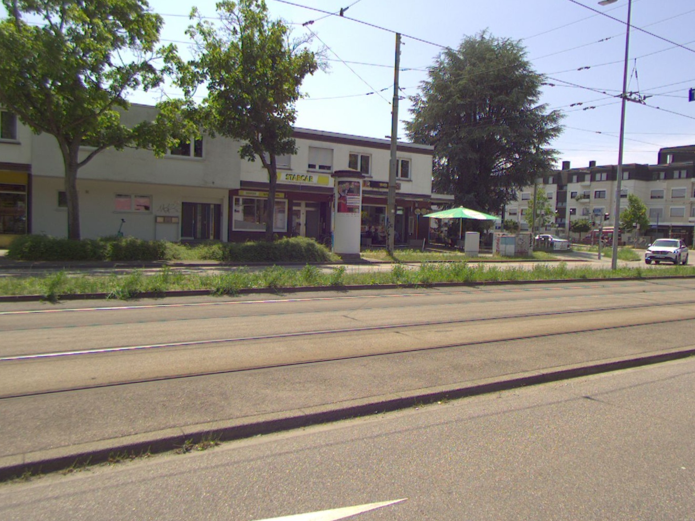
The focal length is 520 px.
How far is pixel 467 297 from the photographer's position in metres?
11.6

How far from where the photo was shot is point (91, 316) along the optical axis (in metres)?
7.89

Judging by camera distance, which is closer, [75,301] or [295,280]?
[75,301]

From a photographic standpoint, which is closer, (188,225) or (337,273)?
(337,273)

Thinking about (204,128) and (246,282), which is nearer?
(246,282)

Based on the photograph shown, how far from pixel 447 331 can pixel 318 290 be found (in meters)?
4.25

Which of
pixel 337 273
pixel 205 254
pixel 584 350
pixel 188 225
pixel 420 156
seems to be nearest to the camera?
pixel 584 350

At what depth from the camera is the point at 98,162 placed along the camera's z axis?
24.9m

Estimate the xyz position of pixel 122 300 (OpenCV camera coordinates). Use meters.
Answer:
(-4.03, 0.69, 9.20)

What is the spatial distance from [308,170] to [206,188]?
20.0 ft

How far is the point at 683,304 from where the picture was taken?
11.6 m

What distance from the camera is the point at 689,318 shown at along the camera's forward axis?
9.80 metres

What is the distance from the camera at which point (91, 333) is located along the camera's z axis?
6.73m

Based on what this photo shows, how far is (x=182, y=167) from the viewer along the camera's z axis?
27052 mm

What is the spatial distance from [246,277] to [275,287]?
0.73 metres

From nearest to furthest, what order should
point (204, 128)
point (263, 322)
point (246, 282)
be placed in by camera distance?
1. point (263, 322)
2. point (246, 282)
3. point (204, 128)

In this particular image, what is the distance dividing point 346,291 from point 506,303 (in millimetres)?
3417

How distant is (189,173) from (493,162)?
29.4 m

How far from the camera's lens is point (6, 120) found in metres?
23.4

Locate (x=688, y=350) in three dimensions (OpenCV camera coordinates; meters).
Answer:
(4.93, 1.24, 7.57)

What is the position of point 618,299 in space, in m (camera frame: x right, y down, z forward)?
(6.35, 0.88, 12.21)

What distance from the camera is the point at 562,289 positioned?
13723 millimetres

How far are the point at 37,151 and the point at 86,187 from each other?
3.26 m
